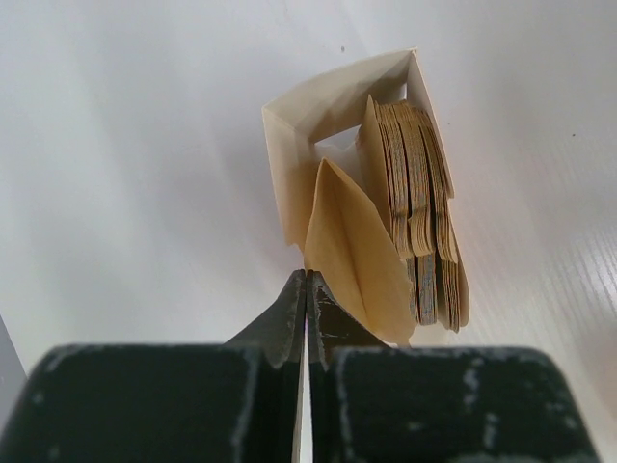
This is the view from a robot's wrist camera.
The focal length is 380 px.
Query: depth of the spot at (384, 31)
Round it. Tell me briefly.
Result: Depth: 24 cm.
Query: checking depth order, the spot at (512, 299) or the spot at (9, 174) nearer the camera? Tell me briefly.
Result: The spot at (512, 299), by the look of it.
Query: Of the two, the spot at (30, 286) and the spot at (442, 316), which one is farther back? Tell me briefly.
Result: The spot at (30, 286) lies farther out.
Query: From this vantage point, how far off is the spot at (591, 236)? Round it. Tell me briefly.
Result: Looks like 22 cm.
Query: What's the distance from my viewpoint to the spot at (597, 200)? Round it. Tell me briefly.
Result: The depth is 22 cm.
